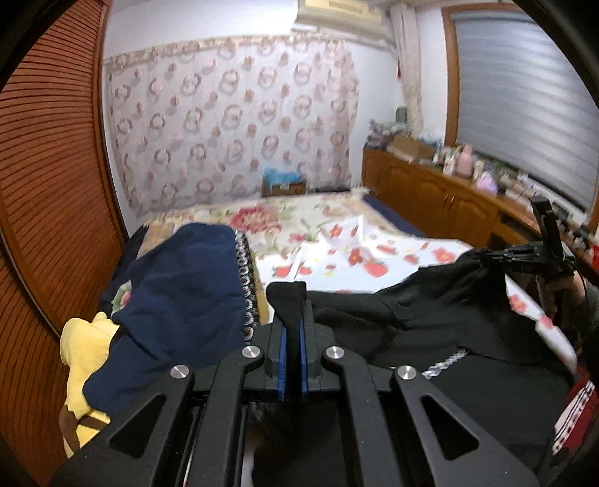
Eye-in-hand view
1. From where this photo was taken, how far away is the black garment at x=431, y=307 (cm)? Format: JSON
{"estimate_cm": 19.8}
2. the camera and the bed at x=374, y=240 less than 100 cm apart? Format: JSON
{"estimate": true}
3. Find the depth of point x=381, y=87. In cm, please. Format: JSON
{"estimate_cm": 174.2}
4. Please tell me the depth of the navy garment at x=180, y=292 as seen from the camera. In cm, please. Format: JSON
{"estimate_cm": 23.3}
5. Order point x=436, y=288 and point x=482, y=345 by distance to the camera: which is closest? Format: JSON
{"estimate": "point x=482, y=345"}
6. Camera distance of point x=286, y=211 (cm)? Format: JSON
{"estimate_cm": 123.5}
